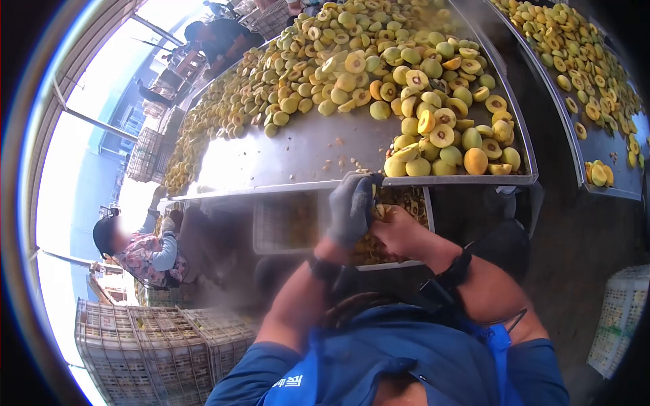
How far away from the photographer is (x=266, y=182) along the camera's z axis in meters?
0.690

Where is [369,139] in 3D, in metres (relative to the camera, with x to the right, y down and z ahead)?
(0.074, -0.192, 0.562)

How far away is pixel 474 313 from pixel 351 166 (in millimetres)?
459

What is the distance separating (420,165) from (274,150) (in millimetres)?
502

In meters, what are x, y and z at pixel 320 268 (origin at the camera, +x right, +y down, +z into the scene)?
(-0.040, 0.109, 0.359)

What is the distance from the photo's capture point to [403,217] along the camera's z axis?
1.110 ft

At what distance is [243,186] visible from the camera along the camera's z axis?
75.1 centimetres

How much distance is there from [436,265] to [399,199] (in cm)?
47.2

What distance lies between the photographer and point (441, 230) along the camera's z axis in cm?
68.3

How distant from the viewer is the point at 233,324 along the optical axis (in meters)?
0.755

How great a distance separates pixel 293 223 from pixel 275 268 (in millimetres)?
472

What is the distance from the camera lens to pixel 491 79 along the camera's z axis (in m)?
0.419

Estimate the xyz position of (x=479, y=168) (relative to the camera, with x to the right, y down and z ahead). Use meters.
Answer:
(0.299, -0.086, 0.383)

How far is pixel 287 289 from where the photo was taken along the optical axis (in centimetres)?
35.8

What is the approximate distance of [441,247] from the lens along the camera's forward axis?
301 millimetres

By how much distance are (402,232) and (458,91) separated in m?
0.433

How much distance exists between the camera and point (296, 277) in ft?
1.219

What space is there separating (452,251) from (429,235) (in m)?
0.048
